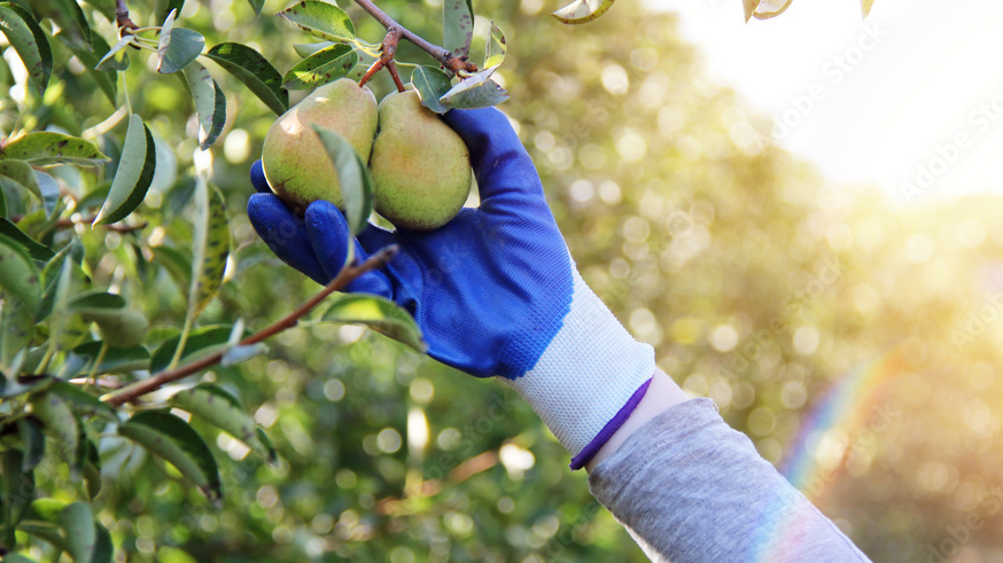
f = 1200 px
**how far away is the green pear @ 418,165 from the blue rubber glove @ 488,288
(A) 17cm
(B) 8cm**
B

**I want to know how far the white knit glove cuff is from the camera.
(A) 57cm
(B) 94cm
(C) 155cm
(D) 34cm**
A

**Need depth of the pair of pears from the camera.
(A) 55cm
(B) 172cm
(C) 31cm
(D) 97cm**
A

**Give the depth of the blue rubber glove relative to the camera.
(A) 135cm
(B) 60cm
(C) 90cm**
B

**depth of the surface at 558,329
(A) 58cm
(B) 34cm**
A

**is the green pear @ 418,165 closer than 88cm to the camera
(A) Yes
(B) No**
A

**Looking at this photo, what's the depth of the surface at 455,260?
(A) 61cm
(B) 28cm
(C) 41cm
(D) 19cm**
A

